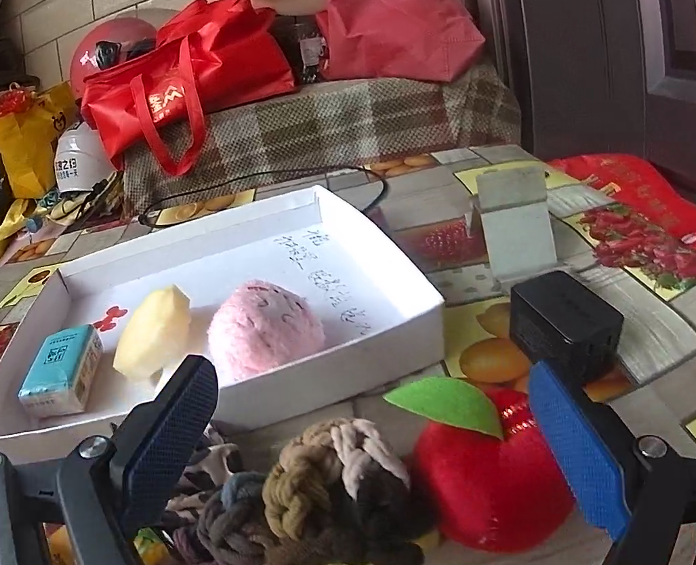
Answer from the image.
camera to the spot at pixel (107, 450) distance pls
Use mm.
It's 70 mm away.
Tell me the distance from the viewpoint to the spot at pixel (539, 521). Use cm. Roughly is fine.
Somewhere near 12 cm.
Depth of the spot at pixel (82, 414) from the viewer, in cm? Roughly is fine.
The depth is 23 cm.
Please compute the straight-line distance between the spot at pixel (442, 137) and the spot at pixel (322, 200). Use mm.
Just about 328 mm.
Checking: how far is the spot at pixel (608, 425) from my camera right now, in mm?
Looks like 74 mm.
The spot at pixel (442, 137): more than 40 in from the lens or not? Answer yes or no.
no
